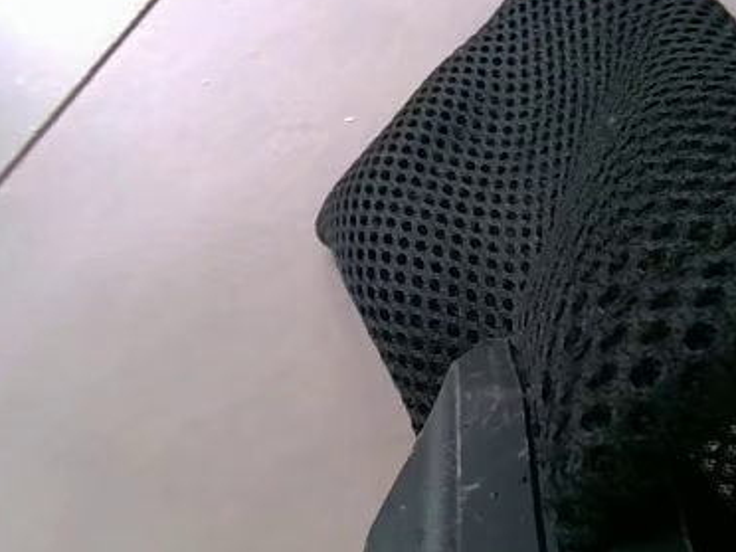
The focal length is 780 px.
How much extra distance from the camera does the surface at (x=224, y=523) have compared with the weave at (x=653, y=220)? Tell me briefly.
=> My estimate is 3.1 in.
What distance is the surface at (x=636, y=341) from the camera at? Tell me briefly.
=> Somewhere near 2.4 in.
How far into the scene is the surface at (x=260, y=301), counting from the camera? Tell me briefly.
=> About 6.9 in.
